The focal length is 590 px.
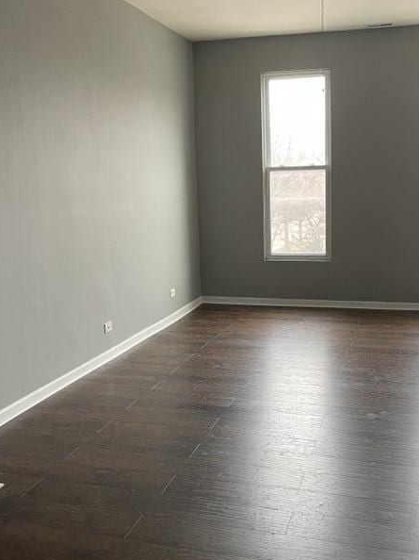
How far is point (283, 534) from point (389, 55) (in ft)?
16.6

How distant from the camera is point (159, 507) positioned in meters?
2.55

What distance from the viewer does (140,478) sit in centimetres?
281

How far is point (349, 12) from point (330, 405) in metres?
3.61

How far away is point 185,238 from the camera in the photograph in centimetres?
634

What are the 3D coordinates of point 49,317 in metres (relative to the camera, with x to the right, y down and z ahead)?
(-1.07, 0.25, 3.98)

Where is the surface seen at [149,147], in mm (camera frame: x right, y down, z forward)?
(-555, -1225, 5430)

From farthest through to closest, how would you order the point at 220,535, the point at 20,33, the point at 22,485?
the point at 20,33, the point at 22,485, the point at 220,535

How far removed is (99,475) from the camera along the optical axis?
286cm

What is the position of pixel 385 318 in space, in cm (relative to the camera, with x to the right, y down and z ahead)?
(177, 38, 583)

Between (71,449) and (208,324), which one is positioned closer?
(71,449)

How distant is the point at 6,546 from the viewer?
2.33 meters

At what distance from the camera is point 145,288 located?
539 centimetres

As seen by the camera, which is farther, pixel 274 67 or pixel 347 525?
pixel 274 67

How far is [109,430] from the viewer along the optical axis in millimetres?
3375

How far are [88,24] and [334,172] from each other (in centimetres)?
297

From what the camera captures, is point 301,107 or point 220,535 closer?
point 220,535

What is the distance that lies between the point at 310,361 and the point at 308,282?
6.71 ft

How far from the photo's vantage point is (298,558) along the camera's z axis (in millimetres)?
2162

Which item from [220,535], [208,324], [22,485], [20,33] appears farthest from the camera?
[208,324]

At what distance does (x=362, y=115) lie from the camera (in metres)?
6.00

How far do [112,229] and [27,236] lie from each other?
1104mm

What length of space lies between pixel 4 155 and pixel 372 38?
4088 millimetres
